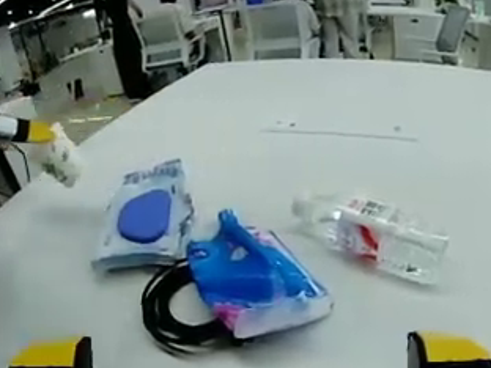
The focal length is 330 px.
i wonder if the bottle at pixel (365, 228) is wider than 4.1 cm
Yes.
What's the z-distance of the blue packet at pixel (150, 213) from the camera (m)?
0.424 m.
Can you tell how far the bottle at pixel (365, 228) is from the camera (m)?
0.297 m.
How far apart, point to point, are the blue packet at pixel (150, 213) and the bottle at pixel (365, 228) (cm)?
26.9 cm.
